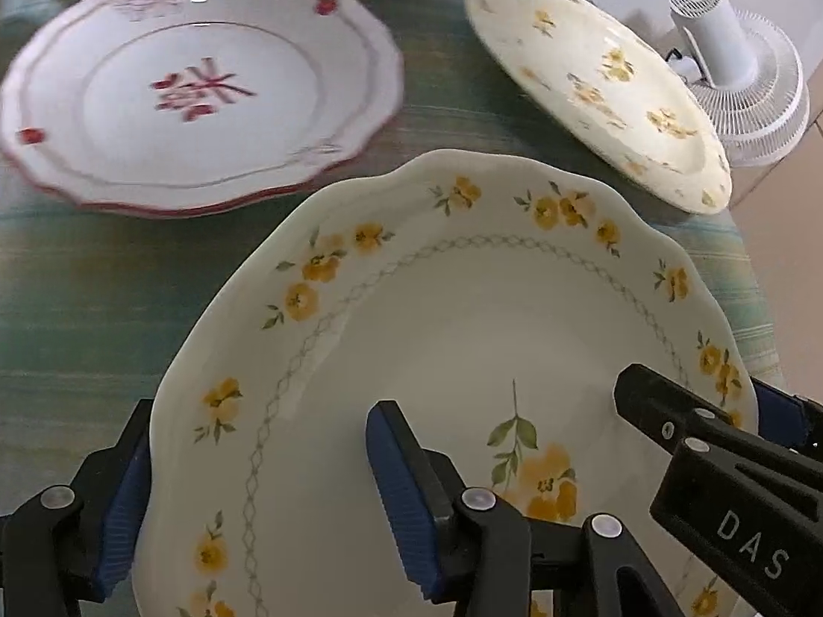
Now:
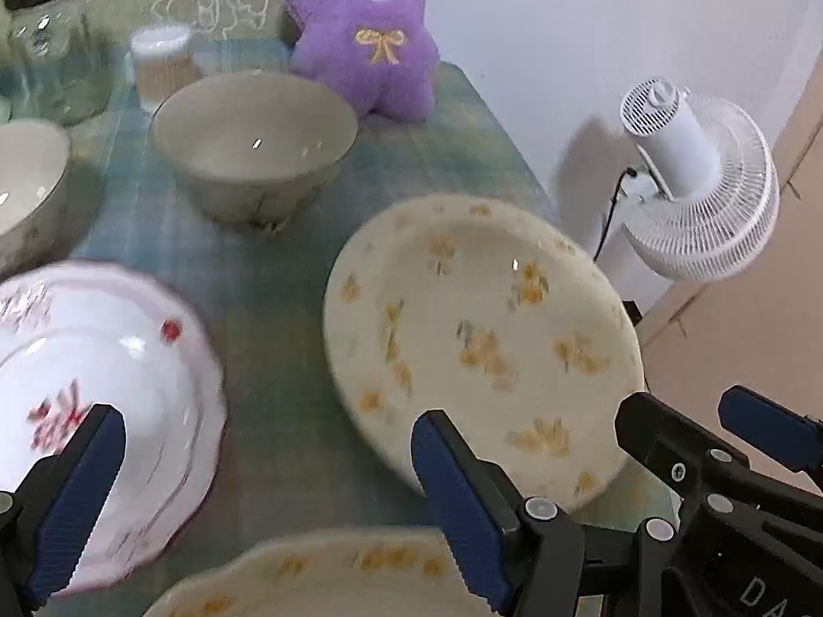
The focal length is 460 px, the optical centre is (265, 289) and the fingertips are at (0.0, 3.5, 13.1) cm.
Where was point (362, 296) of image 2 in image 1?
[497, 14]
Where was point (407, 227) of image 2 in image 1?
out of view
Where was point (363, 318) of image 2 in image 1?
[503, 26]
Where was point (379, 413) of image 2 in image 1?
[536, 81]
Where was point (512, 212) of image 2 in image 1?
[598, 10]
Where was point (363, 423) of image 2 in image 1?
[524, 83]
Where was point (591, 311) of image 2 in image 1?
[671, 94]
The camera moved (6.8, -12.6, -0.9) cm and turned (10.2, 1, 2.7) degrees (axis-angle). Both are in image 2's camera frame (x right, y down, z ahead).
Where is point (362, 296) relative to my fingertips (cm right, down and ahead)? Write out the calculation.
In image 1: (497, 14)
Lens distortion: too large to triangulate
Depth ≈ 23.6 cm
Right of the camera = (x − centre x) × depth / focal length = (362 − 265) × 23.6 / 460 = 5.0 cm
Down from the camera = (y − centre y) × depth / focal length = (296 − 289) × 23.6 / 460 = 0.4 cm
Offset = (right, down, depth) − fingertips = (5.0, 0.4, 23.6) − (0.0, 3.5, 13.1) = (5.0, -3.1, 10.5) cm
Would closing now pinch that exact spot? no
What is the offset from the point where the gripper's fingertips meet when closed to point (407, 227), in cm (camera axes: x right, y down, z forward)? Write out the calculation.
In image 1: out of view, so can't triangulate
Depth ≈ 26.5 cm
Right of the camera ≈ 8.5 cm
Down from the camera ≈ -3.7 cm
Offset = (right, down, depth) − fingertips = (8.5, -3.7, 26.5) − (0.0, 3.5, 13.1) = (8.5, -7.2, 13.4) cm
Would closing now pinch that exact spot? no
